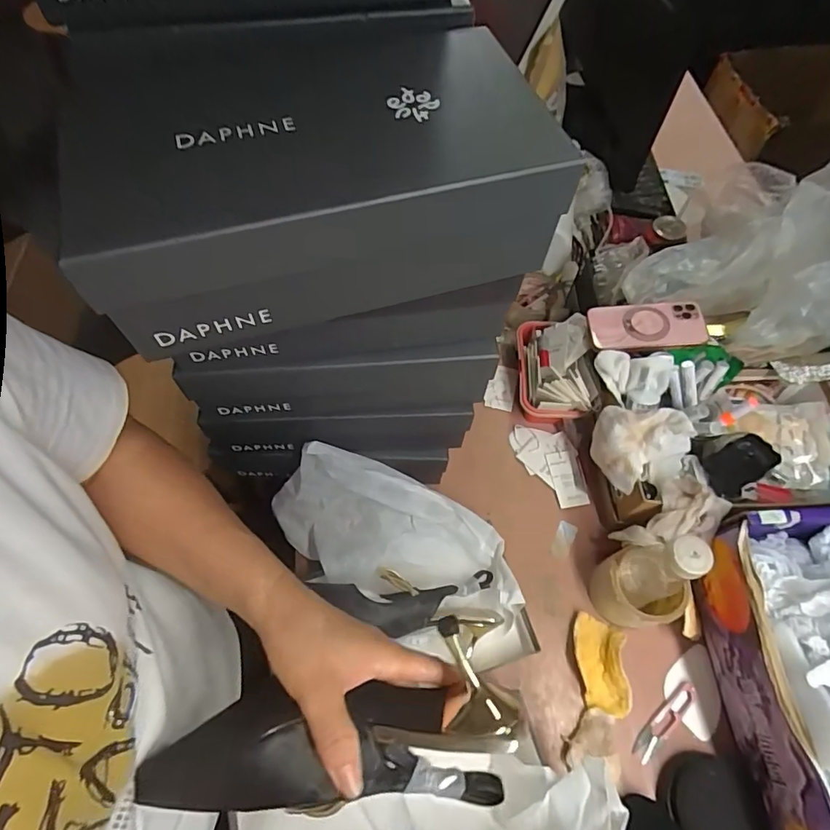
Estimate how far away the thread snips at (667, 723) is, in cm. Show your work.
Endpoints: (692, 685), (636, 756)
Real span ≈ 10.4 cm
Span in the image = √((692 − 636)² + (756 − 685)²) = 90 px
Focal length ≈ 500 px
Depth = focal length × real span / span in the image = 500 × 10.4 / 90 = 57.8 cm
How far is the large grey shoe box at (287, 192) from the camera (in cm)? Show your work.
Endpoints: (61, 216), (582, 168)
Real span ≈ 38.3 cm
Span in the image = √((582 − 61)² + (216 − 168)²) = 523 px
Depth = focal length × real span / span in the image = 500 × 38.3 / 523 = 36.6 cm
